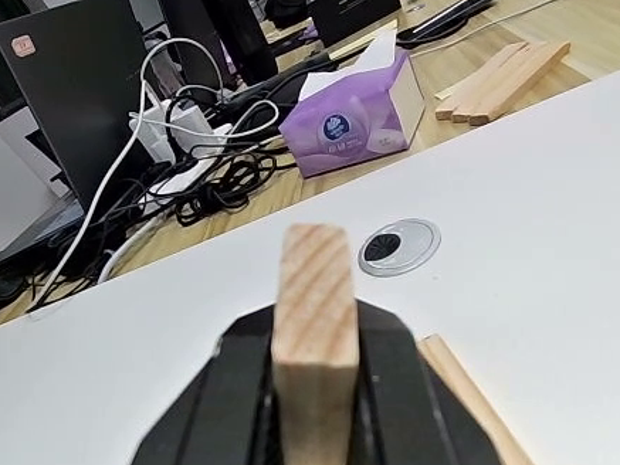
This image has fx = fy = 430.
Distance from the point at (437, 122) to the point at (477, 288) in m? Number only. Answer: 0.260
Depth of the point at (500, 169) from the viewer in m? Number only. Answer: 0.316
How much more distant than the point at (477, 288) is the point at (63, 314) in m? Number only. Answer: 0.227
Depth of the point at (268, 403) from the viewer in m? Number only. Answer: 0.063
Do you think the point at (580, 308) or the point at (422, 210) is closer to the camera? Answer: point at (580, 308)
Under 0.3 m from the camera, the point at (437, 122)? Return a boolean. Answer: False
